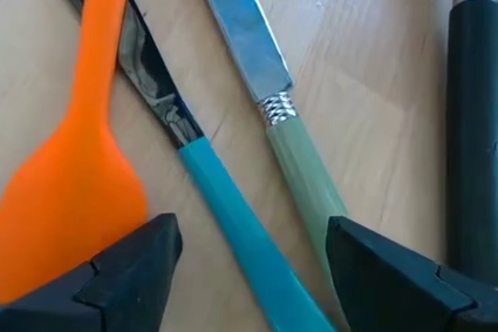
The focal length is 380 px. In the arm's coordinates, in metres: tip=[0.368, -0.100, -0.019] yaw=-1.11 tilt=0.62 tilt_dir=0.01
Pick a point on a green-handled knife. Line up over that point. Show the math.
Green-handled knife: pixel (305, 174)
Where the gripper would land: (248, 231)
Gap right in the image ≈ 0.012 m
Gap up in the image ≈ 0.015 m
Image right, in the arm's axes = (cos(yaw), sin(yaw)) = (cos(-1.11), sin(-1.11)) = (0.445, -0.896)
Image up, in the arm's axes = (-sin(yaw), cos(yaw)) = (0.896, 0.445)
Move = gap right * image right + gap up * image up = 0.012 * (0.445, -0.896) + 0.015 * (0.896, 0.445) = (0.019, -0.004) m
New position = tip + move = (0.368, -0.100) + (0.019, -0.004) = (0.387, -0.104) m
Distance to move = sqrt(0.019^2 + (-0.004)^2) = 0.019 m
Already lined up (within 0.02 m)? 0.019 < 0.02, so yes
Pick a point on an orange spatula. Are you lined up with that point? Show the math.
Orange spatula: pixel (74, 174)
Where the gripper would land: (248, 231)
Gap right in the image ≈ -0.048 m
Gap up in the image ≈ 0.014 m
Image right, in the arm's axes = (cos(yaw), sin(yaw)) = (cos(-1.11), sin(-1.11)) = (0.445, -0.896)
Image up, in the arm's axes = (-sin(yaw), cos(yaw)) = (0.896, 0.445)
Move = gap right * image right + gap up * image up = -0.048 * (0.445, -0.896) + 0.014 * (0.896, 0.445) = (-0.009, 0.049) m
New position = tip + move = (0.368, -0.100) + (-0.009, 0.049) = (0.359, -0.051) m
Distance to move = sqrt((-0.009)^2 + 0.049^2) = 0.050 m
Lined up (within 0.02 m)? 0.050 >= 0.02, so no
